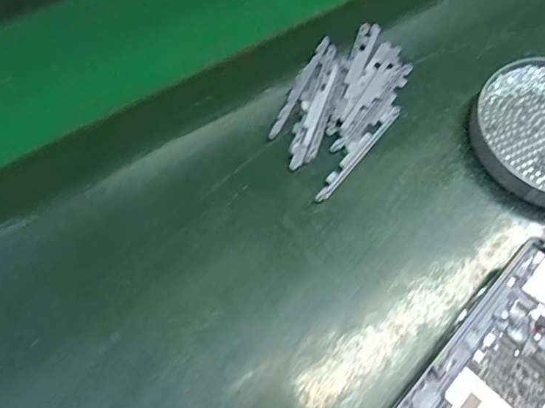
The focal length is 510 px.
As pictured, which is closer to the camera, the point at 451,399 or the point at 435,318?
the point at 451,399

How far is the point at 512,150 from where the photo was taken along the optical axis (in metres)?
0.35

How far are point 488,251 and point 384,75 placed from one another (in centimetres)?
14.7

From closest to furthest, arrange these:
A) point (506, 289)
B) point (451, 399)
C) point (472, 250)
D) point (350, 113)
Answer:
1. point (451, 399)
2. point (506, 289)
3. point (472, 250)
4. point (350, 113)

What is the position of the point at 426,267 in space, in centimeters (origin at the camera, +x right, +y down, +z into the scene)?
(9.5, 3.9, 31.7)

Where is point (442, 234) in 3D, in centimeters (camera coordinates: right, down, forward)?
(10.9, 2.0, 32.9)

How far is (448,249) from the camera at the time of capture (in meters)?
0.33

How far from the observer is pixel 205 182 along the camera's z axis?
0.34 metres

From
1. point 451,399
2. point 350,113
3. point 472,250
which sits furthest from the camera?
point 350,113

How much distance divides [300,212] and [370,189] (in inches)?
1.95

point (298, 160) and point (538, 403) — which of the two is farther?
point (298, 160)

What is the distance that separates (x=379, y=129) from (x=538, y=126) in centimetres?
11.2

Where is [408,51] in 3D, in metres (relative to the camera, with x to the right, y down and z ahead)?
(0.103, -0.116, 0.388)

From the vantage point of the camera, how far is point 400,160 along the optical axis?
1.150 feet

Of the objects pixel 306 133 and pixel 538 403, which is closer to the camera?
pixel 538 403

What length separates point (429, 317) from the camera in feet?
1.00

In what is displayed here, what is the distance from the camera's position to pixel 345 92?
36.4 centimetres

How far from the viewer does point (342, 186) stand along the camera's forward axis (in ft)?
1.10

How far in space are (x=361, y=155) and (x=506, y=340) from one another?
144 mm

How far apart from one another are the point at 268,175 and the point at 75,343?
0.17 m

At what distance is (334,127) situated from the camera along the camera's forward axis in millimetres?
355

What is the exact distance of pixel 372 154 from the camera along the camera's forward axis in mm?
351

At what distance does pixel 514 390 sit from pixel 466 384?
2.4 centimetres
